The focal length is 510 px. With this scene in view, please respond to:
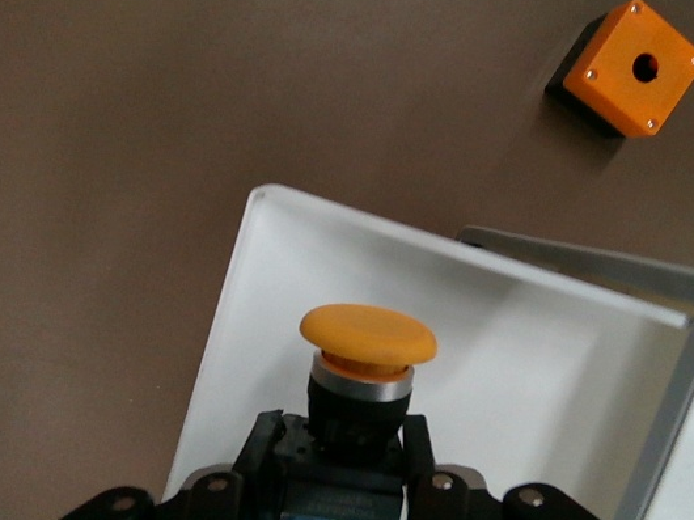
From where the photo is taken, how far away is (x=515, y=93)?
428 mm

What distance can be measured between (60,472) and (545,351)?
1.433ft

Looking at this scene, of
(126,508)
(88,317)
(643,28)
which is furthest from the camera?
(88,317)

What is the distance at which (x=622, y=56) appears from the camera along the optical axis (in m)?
0.37

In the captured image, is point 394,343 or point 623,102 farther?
point 623,102

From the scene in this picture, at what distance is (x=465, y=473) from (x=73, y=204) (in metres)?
0.40

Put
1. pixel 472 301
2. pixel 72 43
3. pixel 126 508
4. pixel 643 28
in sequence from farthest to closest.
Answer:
pixel 72 43 > pixel 643 28 > pixel 472 301 > pixel 126 508

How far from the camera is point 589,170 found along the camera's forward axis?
444 mm

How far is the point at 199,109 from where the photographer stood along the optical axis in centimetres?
41.1

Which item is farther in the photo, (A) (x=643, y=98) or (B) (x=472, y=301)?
(A) (x=643, y=98)

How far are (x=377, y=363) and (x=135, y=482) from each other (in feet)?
1.40

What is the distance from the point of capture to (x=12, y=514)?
0.46 m

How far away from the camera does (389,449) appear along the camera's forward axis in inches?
5.45

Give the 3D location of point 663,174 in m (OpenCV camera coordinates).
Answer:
(0.294, -0.079, 0.452)

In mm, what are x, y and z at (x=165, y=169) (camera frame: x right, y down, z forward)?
(-147, -73, 418)

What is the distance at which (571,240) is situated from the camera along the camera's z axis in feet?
1.50

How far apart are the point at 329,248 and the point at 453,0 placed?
0.997 feet

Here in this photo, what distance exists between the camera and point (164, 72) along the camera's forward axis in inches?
15.93

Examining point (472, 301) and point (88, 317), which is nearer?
point (472, 301)

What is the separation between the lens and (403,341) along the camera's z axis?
13.2 cm

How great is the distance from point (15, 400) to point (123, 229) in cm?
17.5

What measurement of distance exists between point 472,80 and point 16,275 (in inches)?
16.15

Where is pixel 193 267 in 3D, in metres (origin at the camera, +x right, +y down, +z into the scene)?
(-0.129, 0.007, 0.434)
